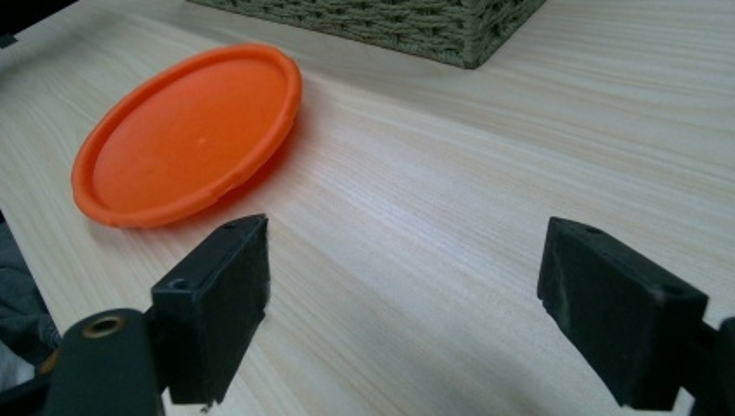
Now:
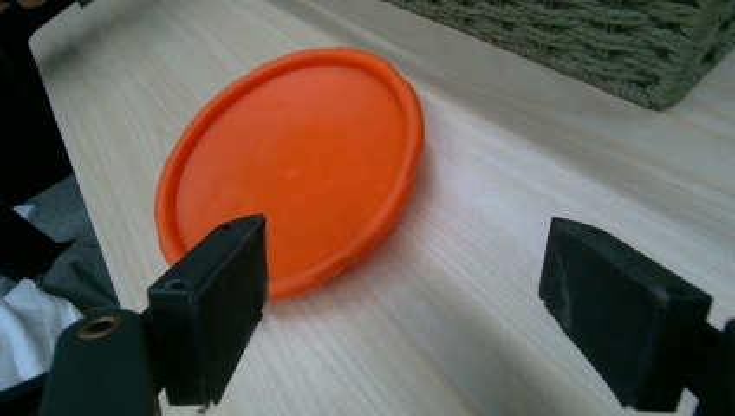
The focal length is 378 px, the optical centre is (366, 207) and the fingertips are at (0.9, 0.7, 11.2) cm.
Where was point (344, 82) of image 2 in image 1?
[244, 70]
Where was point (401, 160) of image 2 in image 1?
[282, 106]
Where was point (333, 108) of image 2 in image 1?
[235, 90]
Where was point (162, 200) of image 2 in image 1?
[78, 173]
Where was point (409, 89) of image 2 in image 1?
[292, 63]
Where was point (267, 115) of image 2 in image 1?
[178, 102]
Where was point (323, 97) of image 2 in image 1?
[226, 84]
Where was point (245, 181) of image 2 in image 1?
[158, 151]
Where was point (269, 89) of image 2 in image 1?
[179, 84]
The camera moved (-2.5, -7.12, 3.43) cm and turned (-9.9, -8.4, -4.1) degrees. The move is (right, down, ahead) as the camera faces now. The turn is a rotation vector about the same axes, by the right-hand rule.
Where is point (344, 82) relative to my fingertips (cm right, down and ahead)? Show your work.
Match in image 1: (244, 70)
Lens distortion: small
With the camera's turn undone = (244, 70) rotated by (9.9, 8.4, 4.1) degrees = (308, -10)
Parallax in y = -10 - 82 = -92 px
Pixels from centre = -10 - 207 = -217 px
Depth = (focal length * move down - pixels from centre * move ahead) / parallax = (378 * (-7.12) - (-217) * 3.43) / (-92) = (-2691.36 - (-744.31)) / (-92) = -1947.05 / (-92) = 21.2 cm
Right of the camera = (x - centre x) * depth / focal length = (344 - 366) * 21.2 / 378 = -1.2 cm
Down from the camera = (y - centre y) * depth / focal length = (82 - 207) * 21.2 / 378 = -7.0 cm
From the fingertips = (right, down, depth) - fingertips = (-1.2, -7.0, 21.2) - (0.9, 0.7, 11.2) = (-2.1, -7.7, 10.0) cm
Would the fingertips close on that exact spot? no
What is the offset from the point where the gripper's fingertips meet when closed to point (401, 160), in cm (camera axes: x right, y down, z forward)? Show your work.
Match in image 1: (282, 106)
Lens distortion: small
With the camera's turn undone = (282, 106) rotated by (9.9, 8.4, 4.1) degrees = (345, 31)
Parallax in y = 31 - 160 = -129 px
Pixels from centre = 31 - 207 = -176 px
Depth = (focal length * move down - pixels from centre * move ahead) / parallax = (378 * (-7.12) - (-176) * 3.43) / (-129) = (-2691.36 - (-603.68)) / (-129) = -2087.68 / (-129) = 16.2 cm
Right of the camera = (x - centre x) * depth / focal length = (401 - 366) * 16.2 / 378 = 1.5 cm
Down from the camera = (y - centre y) * depth / focal length = (160 - 207) * 16.2 / 378 = -2.0 cm
From the fingertips = (right, down, depth) - fingertips = (1.5, -2.0, 16.2) - (0.9, 0.7, 11.2) = (0.6, -2.7, 5.0) cm
Would the fingertips close on that exact spot? no
